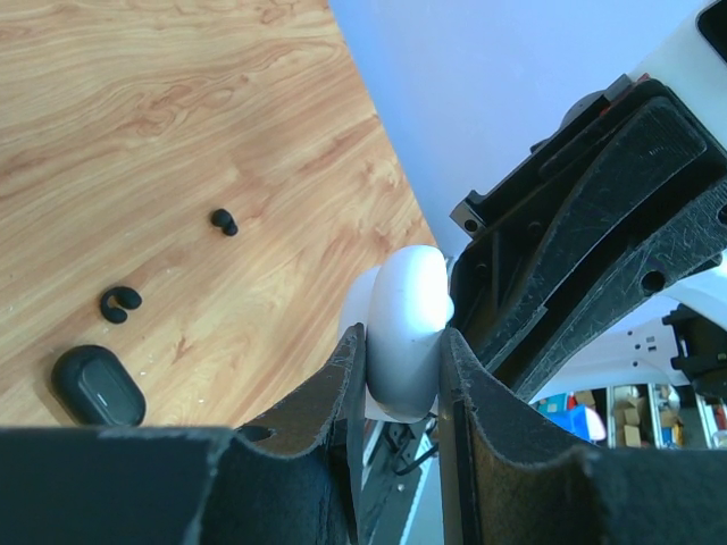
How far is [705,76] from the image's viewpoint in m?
0.149

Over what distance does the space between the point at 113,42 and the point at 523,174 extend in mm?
367

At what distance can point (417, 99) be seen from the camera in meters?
0.765

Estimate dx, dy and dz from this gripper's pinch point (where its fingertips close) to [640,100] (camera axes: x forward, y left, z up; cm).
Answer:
(0.3, -7.7, 7.5)

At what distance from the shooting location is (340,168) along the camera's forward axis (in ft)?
2.122

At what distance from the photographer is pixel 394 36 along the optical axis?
0.727m

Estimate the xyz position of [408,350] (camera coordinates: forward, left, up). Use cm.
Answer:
(13.1, -1.2, -2.1)

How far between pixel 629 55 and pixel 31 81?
67.1 cm

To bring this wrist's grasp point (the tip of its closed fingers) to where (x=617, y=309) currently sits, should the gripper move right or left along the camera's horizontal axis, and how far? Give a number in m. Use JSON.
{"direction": "right", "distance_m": 0.072}

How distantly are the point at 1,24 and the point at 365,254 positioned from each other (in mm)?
414

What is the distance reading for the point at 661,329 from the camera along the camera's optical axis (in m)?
0.475

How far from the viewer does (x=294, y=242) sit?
0.541 metres

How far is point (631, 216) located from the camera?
0.159 m

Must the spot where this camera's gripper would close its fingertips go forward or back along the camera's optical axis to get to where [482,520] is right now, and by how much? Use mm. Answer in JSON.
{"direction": "back", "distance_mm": 77}

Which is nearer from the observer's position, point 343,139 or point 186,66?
point 186,66

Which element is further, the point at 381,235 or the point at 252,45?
the point at 381,235

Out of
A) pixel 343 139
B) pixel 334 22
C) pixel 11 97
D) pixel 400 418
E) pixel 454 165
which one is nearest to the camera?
pixel 400 418

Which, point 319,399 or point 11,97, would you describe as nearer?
point 319,399

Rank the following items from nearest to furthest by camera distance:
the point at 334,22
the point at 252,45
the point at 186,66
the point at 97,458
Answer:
the point at 97,458 < the point at 186,66 < the point at 252,45 < the point at 334,22

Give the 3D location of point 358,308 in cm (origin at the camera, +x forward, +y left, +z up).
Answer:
(15.2, 0.1, -1.1)

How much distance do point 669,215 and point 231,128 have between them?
1.416 feet

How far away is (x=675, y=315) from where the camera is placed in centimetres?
46.8

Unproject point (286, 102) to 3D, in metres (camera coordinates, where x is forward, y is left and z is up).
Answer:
(0.582, 0.087, 0.197)

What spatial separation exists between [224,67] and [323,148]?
0.512 feet

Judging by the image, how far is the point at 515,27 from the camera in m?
0.668

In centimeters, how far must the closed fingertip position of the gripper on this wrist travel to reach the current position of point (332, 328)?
42.0

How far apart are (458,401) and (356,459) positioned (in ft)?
0.083
